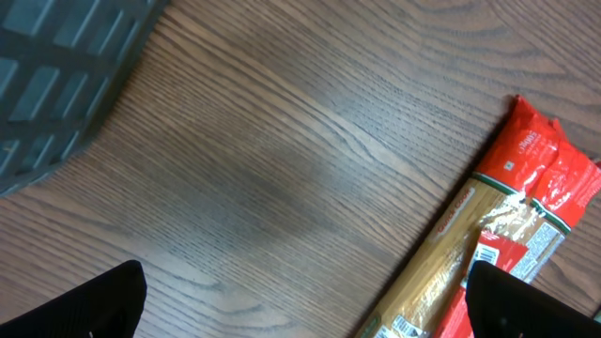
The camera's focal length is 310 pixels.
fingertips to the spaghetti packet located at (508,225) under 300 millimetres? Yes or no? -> Yes
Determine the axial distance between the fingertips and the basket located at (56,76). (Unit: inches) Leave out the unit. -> 2.9
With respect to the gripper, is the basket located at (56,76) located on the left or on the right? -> left
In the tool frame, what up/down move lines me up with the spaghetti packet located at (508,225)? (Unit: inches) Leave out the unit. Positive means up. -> -2.2
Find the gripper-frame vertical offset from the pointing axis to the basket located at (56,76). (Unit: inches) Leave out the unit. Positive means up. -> 1.9
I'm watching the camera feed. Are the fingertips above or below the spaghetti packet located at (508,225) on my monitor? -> Below
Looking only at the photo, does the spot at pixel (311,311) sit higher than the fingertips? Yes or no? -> No
